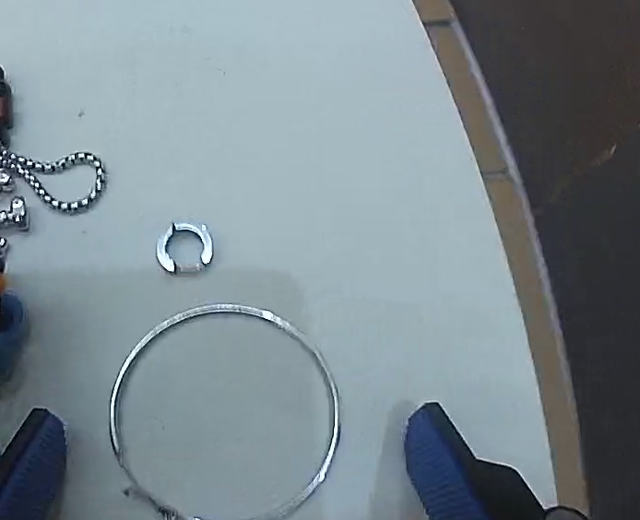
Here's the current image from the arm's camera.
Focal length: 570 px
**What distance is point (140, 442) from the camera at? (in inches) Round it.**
5 in.

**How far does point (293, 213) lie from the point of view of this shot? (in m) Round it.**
0.14 m.

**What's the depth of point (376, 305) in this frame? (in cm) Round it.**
13 cm.

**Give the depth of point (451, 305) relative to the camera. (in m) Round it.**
0.14 m.

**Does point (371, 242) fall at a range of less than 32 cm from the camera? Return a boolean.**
True

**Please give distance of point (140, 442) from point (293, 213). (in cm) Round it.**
7 cm.

